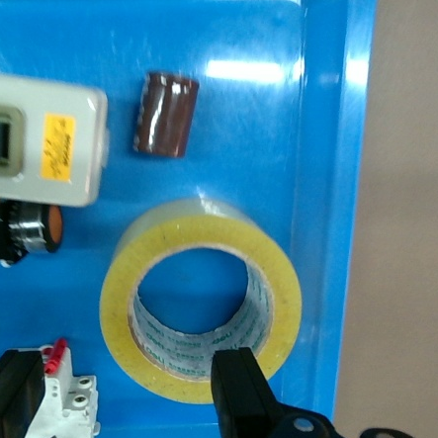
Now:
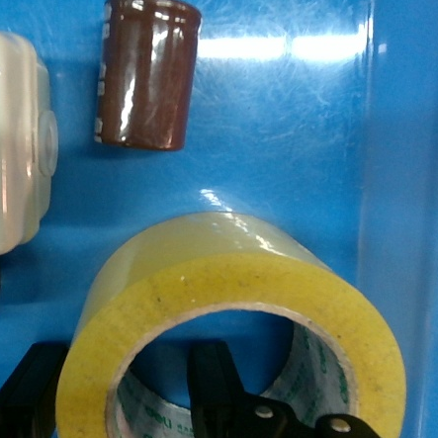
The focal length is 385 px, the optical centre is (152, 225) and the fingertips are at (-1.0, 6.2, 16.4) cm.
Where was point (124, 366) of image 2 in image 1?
[142, 276]
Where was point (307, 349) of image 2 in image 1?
[254, 289]
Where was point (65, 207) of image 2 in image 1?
[109, 188]
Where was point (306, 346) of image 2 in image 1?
[253, 287]
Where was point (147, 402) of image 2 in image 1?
[149, 320]
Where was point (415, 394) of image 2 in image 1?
[317, 323]
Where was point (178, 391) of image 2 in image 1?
[169, 318]
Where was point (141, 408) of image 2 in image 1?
[145, 321]
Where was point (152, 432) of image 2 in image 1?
[152, 334]
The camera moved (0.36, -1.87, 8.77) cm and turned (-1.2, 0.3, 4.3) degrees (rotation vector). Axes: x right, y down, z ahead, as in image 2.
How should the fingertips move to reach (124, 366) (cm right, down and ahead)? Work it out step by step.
Match in image 1: (142, 276)
Lens distortion: small
With the camera's turn undone = (142, 276) rotated by (1.2, -0.3, -4.3) degrees = (144, 269)
Parallax in y = 269 - 366 = -97 px
Pixels from centre = 269 - 225 = 44 px
Depth = (focal length * move down - pixels from centre * move ahead) / parallax = (385 * (-1.87) - 44 * 8.77) / (-97) = (-719.95 - 385.88) / (-97) = -1105.83 / (-97) = 11.4 cm
Right of the camera = (x - centre x) * depth / focal length = (124 - 152) * 11.4 / 385 = -0.8 cm
Down from the camera = (y - centre y) * depth / focal length = (366 - 225) * 11.4 / 385 = 4.2 cm
From the fingertips = (right, down, depth) - fingertips = (-0.8, 4.2, 11.4) - (-1.0, 6.2, 16.4) = (0.2, -2.0, -5.0) cm
Between the fingers? no
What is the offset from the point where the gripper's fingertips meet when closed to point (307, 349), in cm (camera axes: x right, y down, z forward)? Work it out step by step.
Match in image 1: (254, 289)
Lens distortion: small
With the camera's turn undone = (254, 289) rotated by (1.2, -0.3, -4.3) degrees = (256, 273)
Parallax in y = 273 - 349 = -76 px
Pixels from centre = 273 - 225 = 48 px
Depth = (focal length * move down - pixels from centre * move ahead) / parallax = (385 * (-1.87) - 48 * 8.77) / (-76) = (-719.95 - 420.96) / (-76) = -1140.91 / (-76) = 15.0 cm
Right of the camera = (x - centre x) * depth / focal length = (307 - 152) * 15.0 / 385 = 6.0 cm
Down from the camera = (y - centre y) * depth / focal length = (349 - 225) * 15.0 / 385 = 4.8 cm
From the fingertips = (right, down, depth) - fingertips = (6.0, 4.8, 15.0) - (-1.0, 6.2, 16.4) = (7.0, -1.4, -1.4) cm
Between the fingers? no
